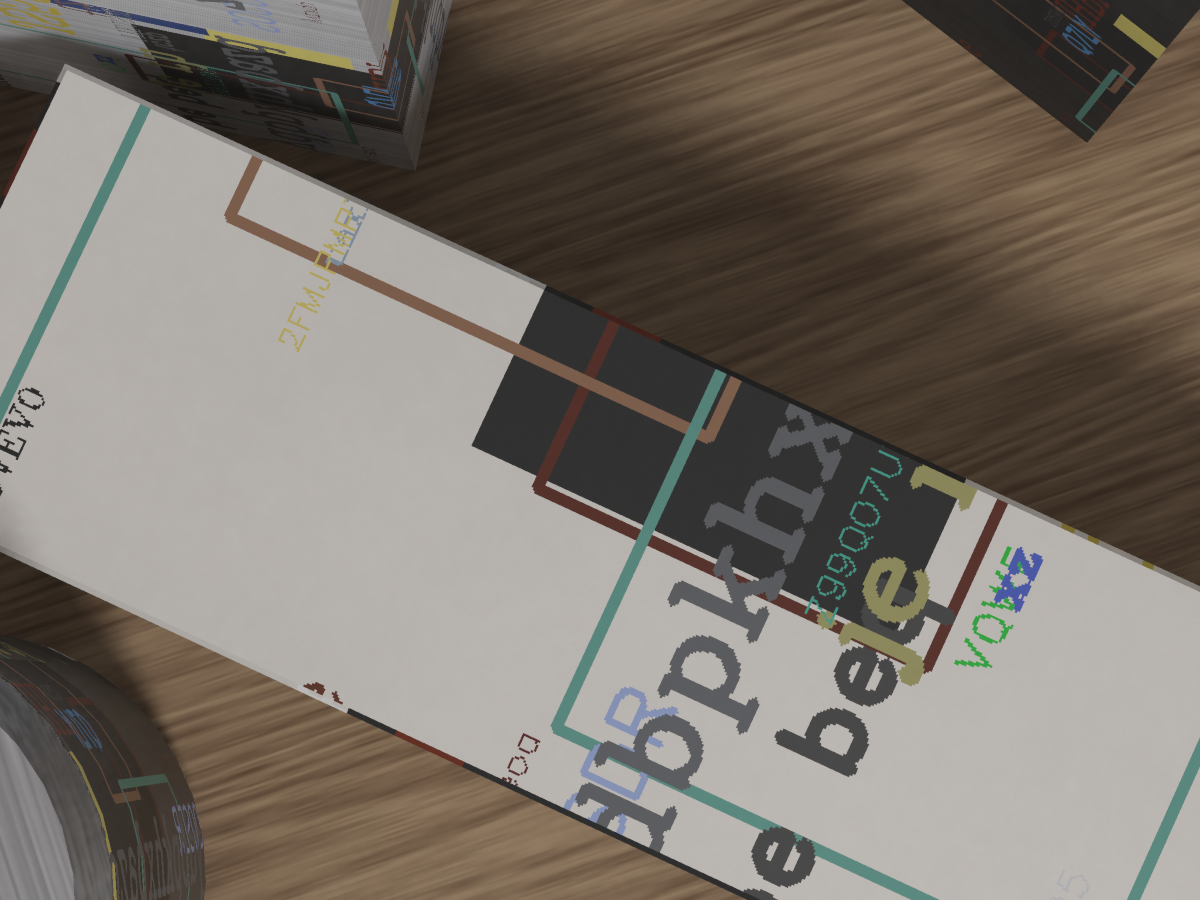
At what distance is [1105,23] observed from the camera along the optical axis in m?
0.483

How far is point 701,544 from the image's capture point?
479 millimetres

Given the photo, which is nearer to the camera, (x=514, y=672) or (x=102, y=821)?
(x=102, y=821)

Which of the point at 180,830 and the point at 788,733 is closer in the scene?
the point at 788,733

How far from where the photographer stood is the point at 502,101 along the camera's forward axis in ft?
1.811

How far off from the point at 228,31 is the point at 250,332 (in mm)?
44

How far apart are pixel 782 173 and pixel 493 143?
0.148 ft

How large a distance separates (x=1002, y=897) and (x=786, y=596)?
0.162ft

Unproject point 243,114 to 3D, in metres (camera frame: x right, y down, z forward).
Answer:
(-0.053, -0.050, 0.529)

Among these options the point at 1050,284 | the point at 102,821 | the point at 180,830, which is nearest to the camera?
the point at 102,821

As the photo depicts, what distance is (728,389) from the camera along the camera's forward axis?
1.577 ft

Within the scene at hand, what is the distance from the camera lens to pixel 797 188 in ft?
1.807

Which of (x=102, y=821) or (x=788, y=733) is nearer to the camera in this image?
(x=102, y=821)

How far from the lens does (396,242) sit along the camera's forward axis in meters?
0.482

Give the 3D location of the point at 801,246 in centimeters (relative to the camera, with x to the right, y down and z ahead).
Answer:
(3.1, -3.1, 55.0)

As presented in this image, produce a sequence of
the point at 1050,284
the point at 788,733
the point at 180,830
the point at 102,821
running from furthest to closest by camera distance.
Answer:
the point at 1050,284 → the point at 180,830 → the point at 788,733 → the point at 102,821

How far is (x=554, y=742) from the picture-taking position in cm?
47.7

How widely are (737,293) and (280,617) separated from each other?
10.7cm

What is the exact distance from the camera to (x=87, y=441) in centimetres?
48.0

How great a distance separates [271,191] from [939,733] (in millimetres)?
116

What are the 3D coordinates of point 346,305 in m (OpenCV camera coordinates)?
(-0.034, -0.020, 0.482)

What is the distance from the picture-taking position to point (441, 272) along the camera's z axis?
482 mm

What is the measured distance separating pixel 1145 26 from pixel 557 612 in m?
0.110
